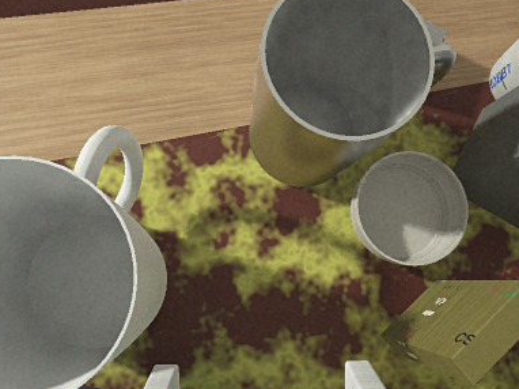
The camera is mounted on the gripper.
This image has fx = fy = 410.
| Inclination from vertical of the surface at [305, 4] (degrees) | 1° |
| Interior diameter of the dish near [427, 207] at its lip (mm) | 69 millimeters |
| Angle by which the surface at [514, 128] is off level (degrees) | 90° |
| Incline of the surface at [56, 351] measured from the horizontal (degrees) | 88° |
